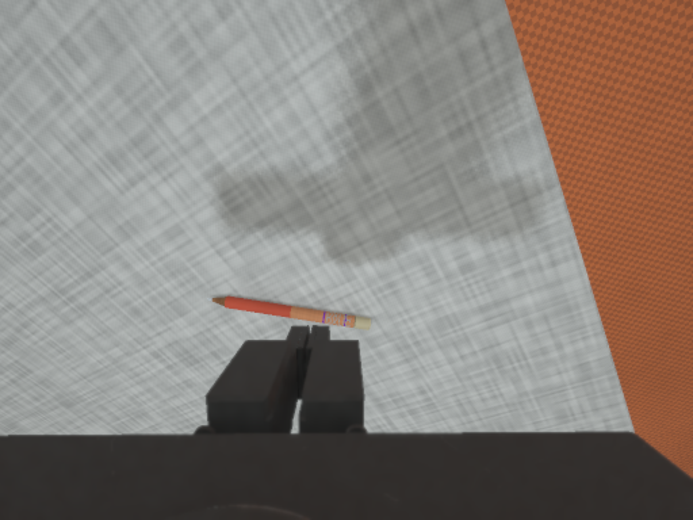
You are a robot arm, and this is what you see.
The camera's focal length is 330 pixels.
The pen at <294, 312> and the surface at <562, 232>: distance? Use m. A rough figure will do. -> The direct distance between the pen at <294, 312> and the surface at <562, 232> works out to 0.19 meters.
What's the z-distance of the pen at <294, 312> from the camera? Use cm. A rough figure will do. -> The estimated depth of the pen at <294, 312> from the camera is 24 centimeters.
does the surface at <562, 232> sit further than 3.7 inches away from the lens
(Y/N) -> Y
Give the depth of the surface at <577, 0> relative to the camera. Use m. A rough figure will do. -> In camera coordinates, the surface at <577, 0> has a depth of 0.71 meters.
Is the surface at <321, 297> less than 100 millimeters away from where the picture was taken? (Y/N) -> N
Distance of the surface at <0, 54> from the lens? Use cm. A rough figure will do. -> The estimated depth of the surface at <0, 54> from the camera is 18 centimeters.
